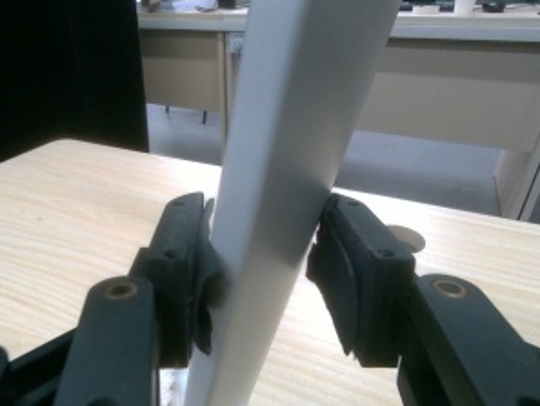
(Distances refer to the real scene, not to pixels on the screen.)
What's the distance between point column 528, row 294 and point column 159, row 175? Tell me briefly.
Estimated: 41.0 centimetres.
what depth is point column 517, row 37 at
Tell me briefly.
Estimated at 128.5 centimetres.
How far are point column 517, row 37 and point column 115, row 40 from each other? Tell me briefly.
Best guess: 120.9 centimetres.
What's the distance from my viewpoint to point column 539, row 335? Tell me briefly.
30.5 centimetres from the camera.
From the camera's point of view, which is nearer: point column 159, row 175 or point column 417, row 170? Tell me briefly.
Point column 159, row 175, by the look of it.
